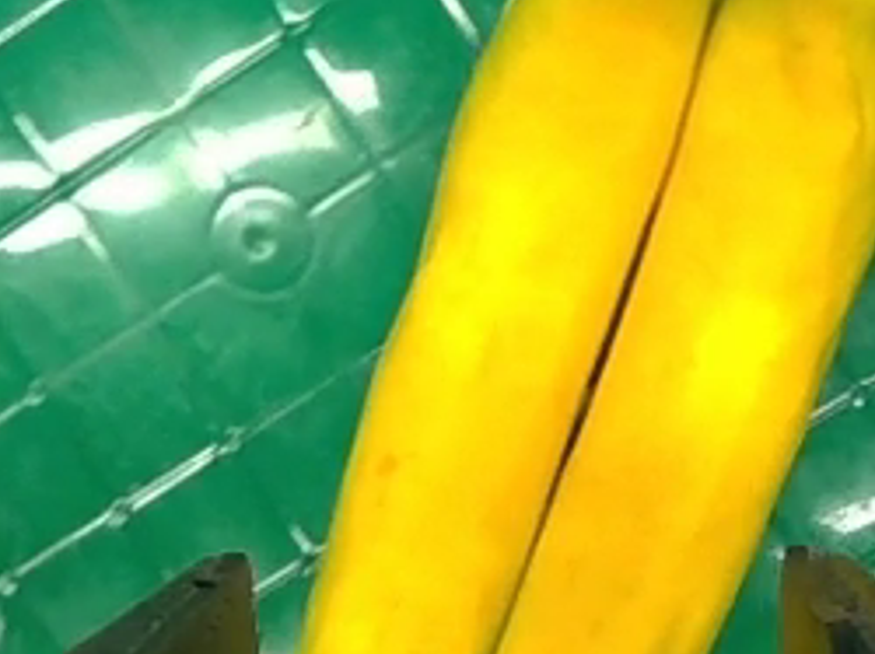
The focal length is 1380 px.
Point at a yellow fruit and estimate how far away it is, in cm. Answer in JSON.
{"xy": [796, 127], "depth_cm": 19.9}
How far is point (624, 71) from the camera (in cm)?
20.0
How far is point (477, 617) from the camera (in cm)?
21.7
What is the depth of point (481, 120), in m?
0.21
